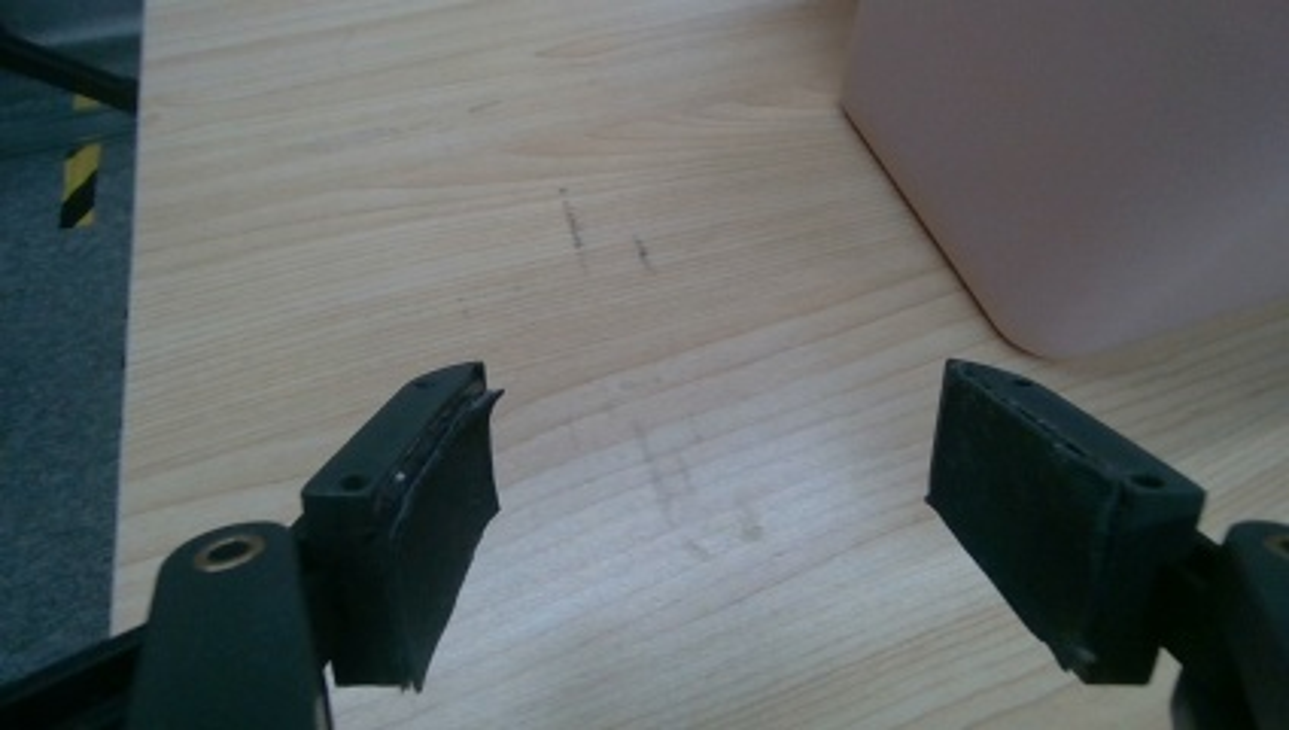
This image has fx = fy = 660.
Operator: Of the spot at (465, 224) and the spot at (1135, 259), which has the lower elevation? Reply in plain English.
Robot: The one that's lower is the spot at (465, 224).
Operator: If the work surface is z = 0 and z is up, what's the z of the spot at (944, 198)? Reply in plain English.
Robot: The spot at (944, 198) is 1.7 centimeters above the work surface.
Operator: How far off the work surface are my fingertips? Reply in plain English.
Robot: The fingertips are 8.2 centimeters off the work surface.
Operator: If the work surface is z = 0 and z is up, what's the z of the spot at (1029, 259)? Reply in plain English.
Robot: The spot at (1029, 259) is 2.8 centimeters above the work surface.
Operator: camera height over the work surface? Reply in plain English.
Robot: The camera is 18.5 centimeters above the work surface.
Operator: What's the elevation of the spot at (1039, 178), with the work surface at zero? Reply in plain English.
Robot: The spot at (1039, 178) is 4.9 centimeters above the work surface.
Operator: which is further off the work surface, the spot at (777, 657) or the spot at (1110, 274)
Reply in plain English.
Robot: The one that's higher is the spot at (1110, 274).
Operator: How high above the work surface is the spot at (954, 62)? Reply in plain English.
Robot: Measured up from the work surface, the spot at (954, 62) is at 5.2 centimeters.
